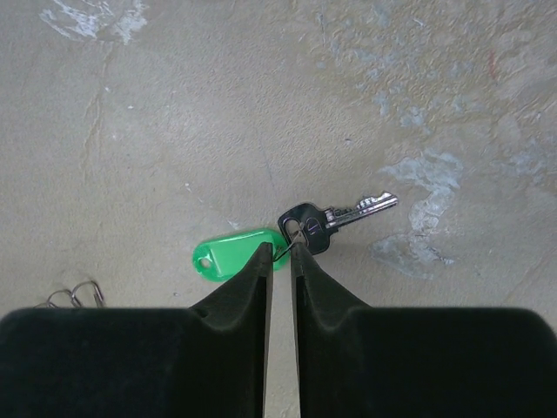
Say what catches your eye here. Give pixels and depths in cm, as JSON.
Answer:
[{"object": "green tag", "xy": [228, 252], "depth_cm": 16.4}, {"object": "black-headed key", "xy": [336, 217], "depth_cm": 15.3}]

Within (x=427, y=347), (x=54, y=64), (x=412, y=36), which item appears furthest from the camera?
(x=54, y=64)

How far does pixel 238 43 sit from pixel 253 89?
0.018m

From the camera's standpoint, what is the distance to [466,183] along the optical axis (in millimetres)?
142

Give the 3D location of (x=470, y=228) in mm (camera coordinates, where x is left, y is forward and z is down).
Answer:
(-81, 148, 7)

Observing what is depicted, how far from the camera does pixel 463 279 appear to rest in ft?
0.513

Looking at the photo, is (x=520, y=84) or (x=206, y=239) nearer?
(x=520, y=84)

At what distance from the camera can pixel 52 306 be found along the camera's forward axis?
192mm

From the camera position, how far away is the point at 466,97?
131mm

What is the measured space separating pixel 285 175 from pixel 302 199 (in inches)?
0.53

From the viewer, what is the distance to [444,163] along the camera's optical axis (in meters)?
0.140

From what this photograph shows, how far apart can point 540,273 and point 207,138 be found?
15.9cm

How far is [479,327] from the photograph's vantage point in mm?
33

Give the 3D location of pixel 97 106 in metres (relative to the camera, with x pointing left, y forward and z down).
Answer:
(0.083, 0.150, -0.047)

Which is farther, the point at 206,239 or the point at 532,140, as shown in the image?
the point at 206,239

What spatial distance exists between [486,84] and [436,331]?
0.423 feet

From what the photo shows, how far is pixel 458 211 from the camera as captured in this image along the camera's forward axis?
0.146 m

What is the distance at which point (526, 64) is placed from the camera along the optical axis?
0.125m
